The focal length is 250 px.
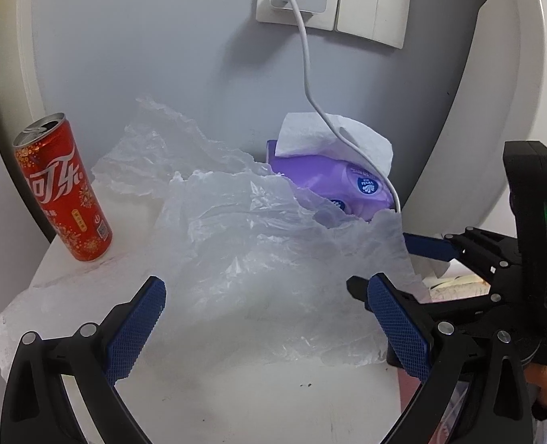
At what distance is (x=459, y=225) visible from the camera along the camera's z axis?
0.220 metres

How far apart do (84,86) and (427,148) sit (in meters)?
0.508

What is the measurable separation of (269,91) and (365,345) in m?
0.283

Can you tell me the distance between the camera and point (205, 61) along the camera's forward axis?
0.234 m

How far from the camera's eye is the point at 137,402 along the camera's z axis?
131 millimetres

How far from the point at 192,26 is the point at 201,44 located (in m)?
0.026

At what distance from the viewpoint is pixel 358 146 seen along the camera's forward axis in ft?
0.702

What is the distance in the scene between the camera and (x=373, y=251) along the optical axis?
190 millimetres

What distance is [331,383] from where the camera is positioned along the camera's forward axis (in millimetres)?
167

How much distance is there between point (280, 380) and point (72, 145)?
0.252 m

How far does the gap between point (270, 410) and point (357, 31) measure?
1.197ft

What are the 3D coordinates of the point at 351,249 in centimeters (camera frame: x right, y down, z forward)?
(6.3, 2.2, 19.6)

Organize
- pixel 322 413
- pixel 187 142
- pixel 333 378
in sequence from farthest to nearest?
pixel 187 142 → pixel 333 378 → pixel 322 413

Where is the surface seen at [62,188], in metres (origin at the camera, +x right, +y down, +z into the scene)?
(-0.170, -0.024, 0.145)

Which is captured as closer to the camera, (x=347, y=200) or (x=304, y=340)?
(x=304, y=340)

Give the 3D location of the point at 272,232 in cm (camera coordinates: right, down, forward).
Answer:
(-0.1, 0.8, 19.6)

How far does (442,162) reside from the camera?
25.9 cm

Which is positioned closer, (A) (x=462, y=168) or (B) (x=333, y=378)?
(B) (x=333, y=378)

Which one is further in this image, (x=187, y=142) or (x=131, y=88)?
(x=131, y=88)

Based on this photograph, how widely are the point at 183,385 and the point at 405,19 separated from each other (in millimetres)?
417

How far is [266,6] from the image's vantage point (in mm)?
184

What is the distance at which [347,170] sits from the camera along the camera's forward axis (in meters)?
0.242

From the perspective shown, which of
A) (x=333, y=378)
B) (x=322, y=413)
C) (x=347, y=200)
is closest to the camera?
(x=322, y=413)
